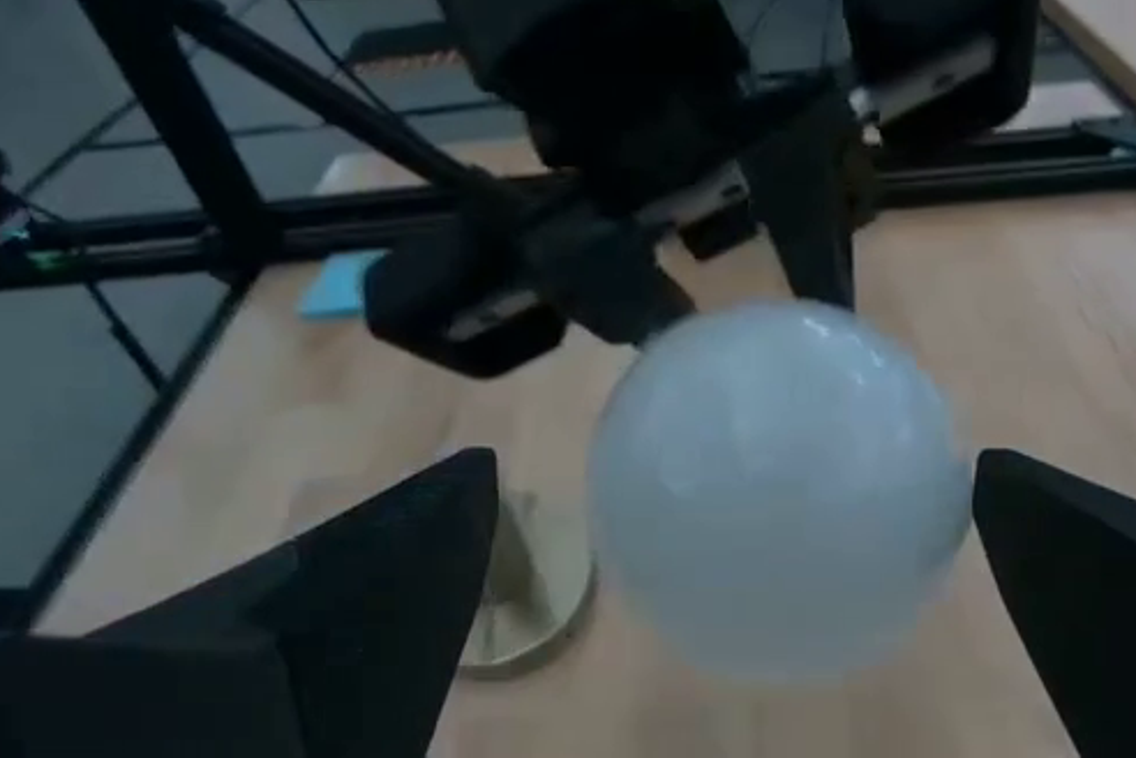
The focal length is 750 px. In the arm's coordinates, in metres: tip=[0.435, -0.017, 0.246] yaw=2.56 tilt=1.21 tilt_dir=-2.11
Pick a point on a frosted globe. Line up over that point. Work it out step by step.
Frosted globe: pixel (774, 488)
Spot straight below the gripper: (736, 474)
Gap right in the image ≈ 0.005 m
Gap up in the image ≈ -0.008 m
Image right, in the arm's axes = (cos(yaw), sin(yaw)) = (cos(2.56), sin(2.56)) = (-0.836, 0.549)
Image up, in the arm's axes = (-sin(yaw), cos(yaw)) = (-0.549, -0.836)
Move = gap right × image right + gap up × image up = 0.005 × (-0.836, 0.549) + (-0.008) × (-0.549, -0.836) = (0.000, 0.009) m
Target = tip + move = (0.435, -0.017) + (0.000, 0.009) = (0.435, -0.008) m
Length of the move = √(0.000² + 0.009²) = 0.009 m
Lined up before the move (within 0.02 m)? 0.009 < 0.02, so yes
